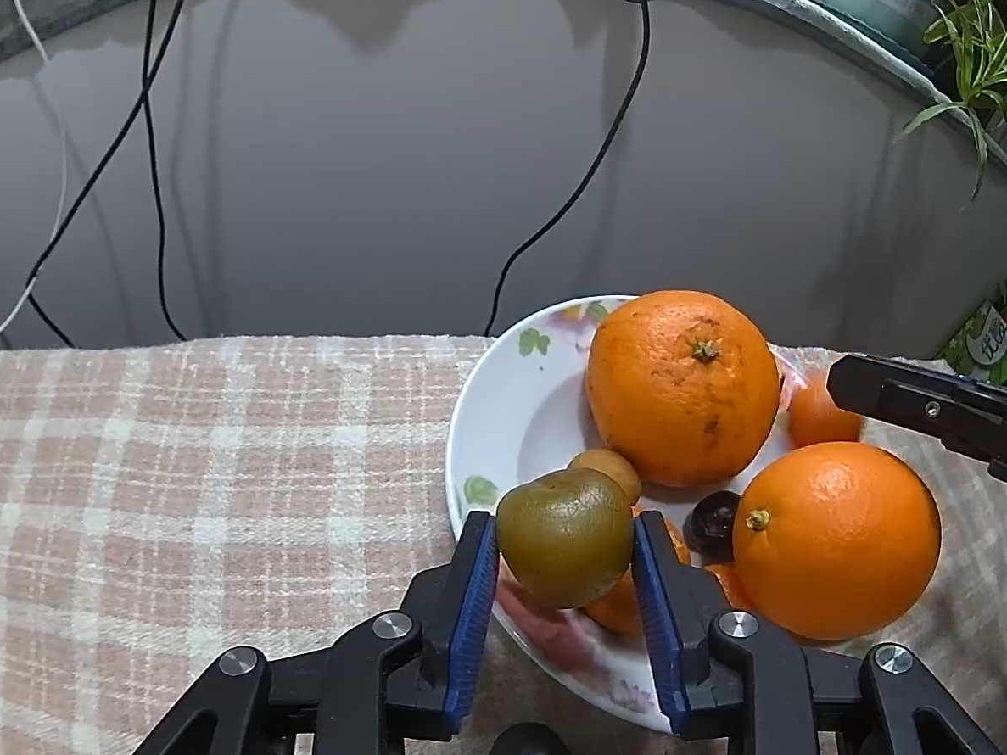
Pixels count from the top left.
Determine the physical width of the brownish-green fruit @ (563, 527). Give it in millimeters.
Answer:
30 millimeters
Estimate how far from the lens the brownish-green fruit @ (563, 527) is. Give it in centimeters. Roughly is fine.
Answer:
11 centimeters
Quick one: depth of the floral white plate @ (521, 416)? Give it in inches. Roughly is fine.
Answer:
7 inches
